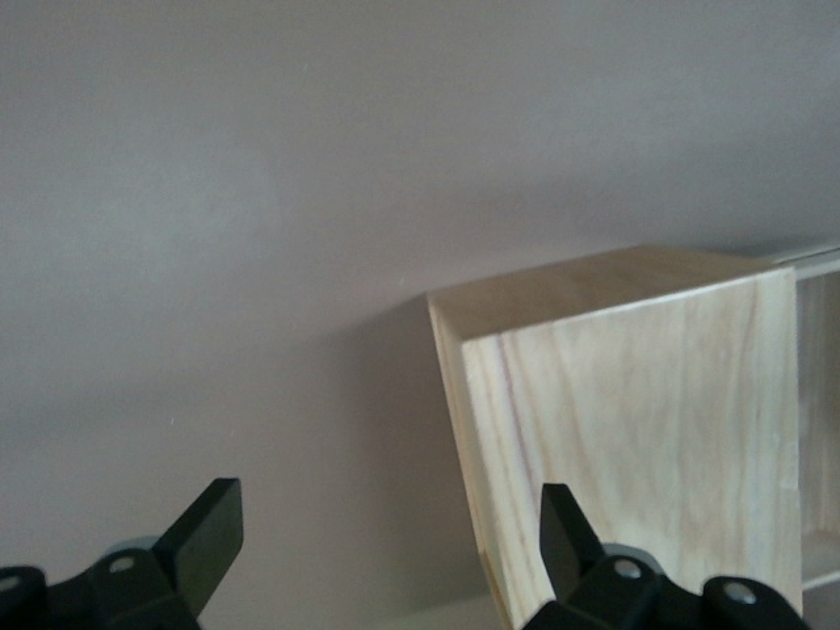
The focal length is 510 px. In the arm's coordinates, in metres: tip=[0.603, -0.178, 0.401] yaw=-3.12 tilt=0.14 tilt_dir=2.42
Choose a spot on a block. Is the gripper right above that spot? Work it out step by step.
Block: at (628, 374)
Where the gripper would land: (376, 310)
Offset right in the picture: about 0.185 m
Offset up in the picture: about -0.020 m
Picture right, in the arm's axes = (cos(yaw), sin(yaw)) = (cos(-3.12), sin(-3.12)) = (-1.000, -0.022)
Picture up, in the arm's axes = (-sin(yaw), cos(yaw)) = (0.022, -1.000)
Move = offset right * picture right + offset up * picture up = 0.185 * (-1.000, -0.022) + (-0.020) * (0.022, -1.000) = (-0.185, 0.016) m
New position = tip + move = (0.603, -0.178) + (-0.185, 0.016) = (0.418, -0.162) m
Distance to move = sqrt((-0.185)^2 + 0.016^2) = 0.186 m
Lined up (within 0.02 m)? 0.186 >= 0.02, so no
